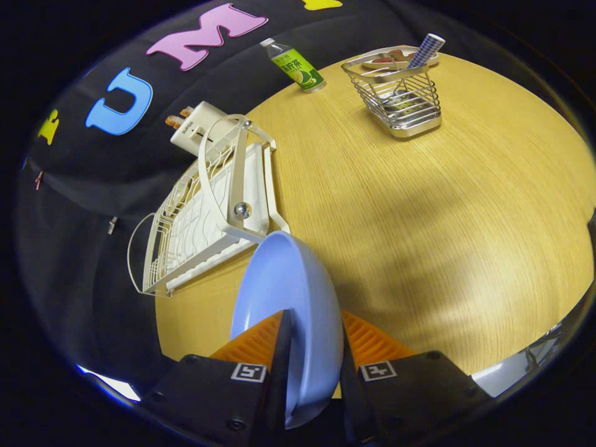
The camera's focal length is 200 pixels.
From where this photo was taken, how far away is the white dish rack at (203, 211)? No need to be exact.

Around 40 centimeters

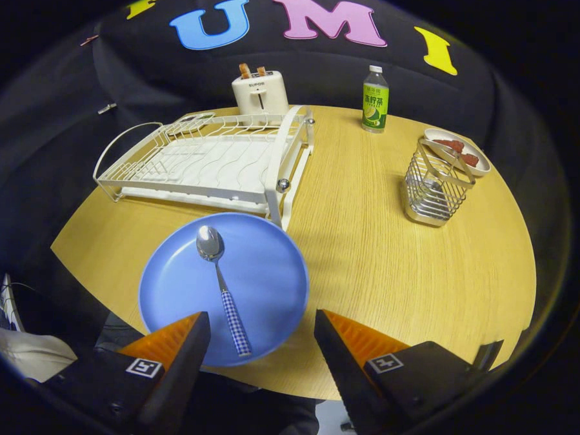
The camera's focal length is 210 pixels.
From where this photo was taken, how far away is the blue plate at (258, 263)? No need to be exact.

Around 22 centimeters

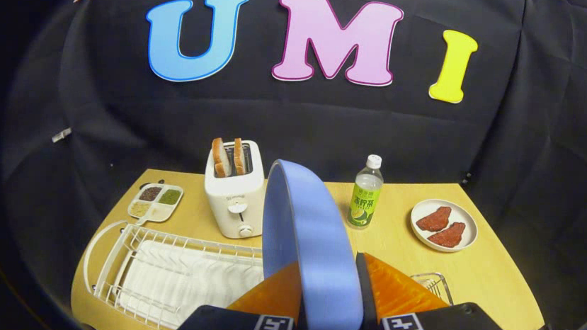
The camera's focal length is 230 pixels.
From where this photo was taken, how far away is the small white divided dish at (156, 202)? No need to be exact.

Around 56 centimeters

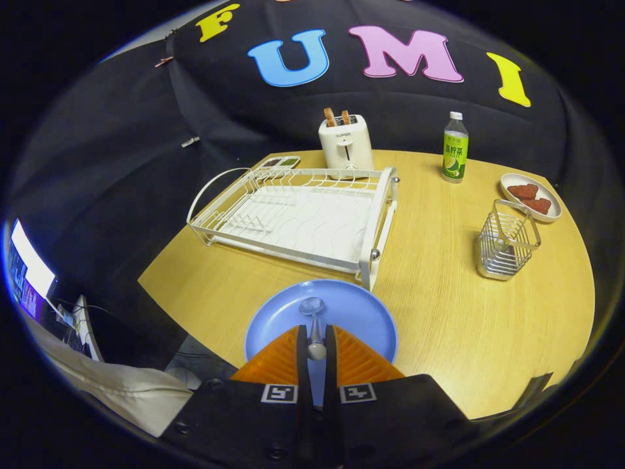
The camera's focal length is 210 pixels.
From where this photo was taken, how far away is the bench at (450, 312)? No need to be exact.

Around 23 centimeters

